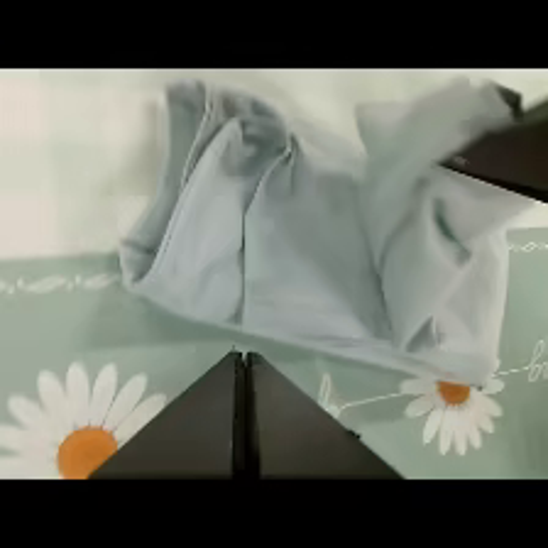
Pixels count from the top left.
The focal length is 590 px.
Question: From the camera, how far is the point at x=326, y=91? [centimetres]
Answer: The camera is 48.9 centimetres from the point at x=326, y=91.

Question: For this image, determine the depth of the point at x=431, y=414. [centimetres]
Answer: 49.6 centimetres or so.

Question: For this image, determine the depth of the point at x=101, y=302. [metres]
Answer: It's 0.386 metres away.

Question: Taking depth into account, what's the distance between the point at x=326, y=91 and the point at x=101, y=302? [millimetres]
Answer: Somewhere around 257 millimetres.

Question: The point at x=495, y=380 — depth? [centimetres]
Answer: Around 53.4 centimetres.

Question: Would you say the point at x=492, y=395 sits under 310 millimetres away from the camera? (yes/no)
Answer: No

